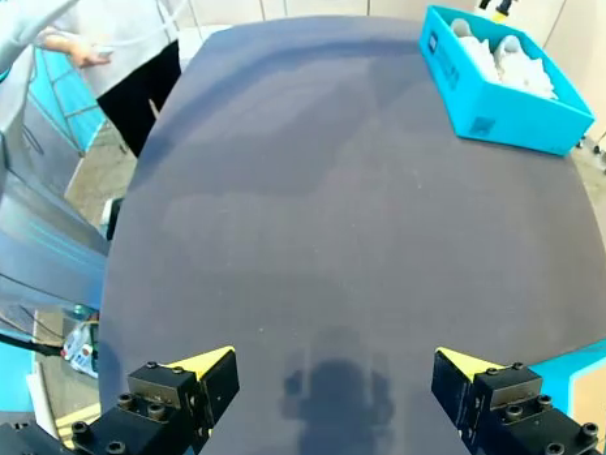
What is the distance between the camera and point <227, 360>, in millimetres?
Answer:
104 mm.
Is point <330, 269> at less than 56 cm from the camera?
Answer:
Yes.
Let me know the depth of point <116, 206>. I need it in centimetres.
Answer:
99 cm.
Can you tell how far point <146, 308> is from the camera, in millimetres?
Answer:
369 mm.
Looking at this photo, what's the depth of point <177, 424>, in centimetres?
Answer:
6 cm.
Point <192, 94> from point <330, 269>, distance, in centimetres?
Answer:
54 cm.
